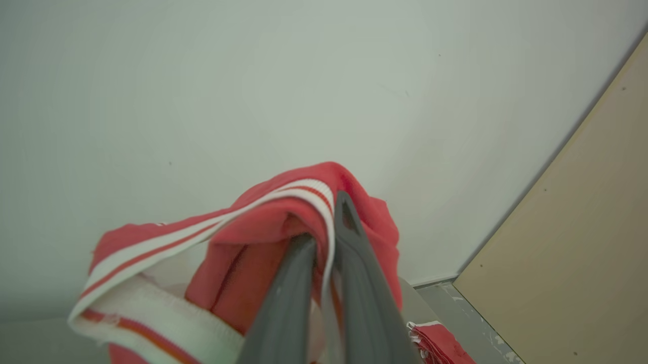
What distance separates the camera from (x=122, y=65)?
346 mm

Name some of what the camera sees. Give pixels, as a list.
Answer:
- garment (284, 228)

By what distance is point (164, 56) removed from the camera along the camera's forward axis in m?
0.365

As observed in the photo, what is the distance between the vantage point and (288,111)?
500mm

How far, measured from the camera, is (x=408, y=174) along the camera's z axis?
0.774 metres

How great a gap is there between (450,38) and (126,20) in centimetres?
65.8

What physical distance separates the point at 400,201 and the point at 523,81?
1.877ft

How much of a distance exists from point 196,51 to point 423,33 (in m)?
0.482

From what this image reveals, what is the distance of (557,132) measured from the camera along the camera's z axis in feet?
3.253

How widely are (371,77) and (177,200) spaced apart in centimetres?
48.8

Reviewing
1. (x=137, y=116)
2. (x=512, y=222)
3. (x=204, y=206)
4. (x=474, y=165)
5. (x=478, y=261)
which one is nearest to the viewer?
(x=137, y=116)

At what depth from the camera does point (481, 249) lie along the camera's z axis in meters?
1.256

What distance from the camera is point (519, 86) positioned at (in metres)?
0.796

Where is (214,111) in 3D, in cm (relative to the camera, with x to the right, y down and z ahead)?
(-19.7, -14.4, 43.5)

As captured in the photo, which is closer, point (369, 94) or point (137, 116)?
point (137, 116)

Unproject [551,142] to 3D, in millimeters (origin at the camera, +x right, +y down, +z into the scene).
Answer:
(983, -213, 1024)

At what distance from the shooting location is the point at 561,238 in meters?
0.934

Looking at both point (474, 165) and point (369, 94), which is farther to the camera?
point (474, 165)
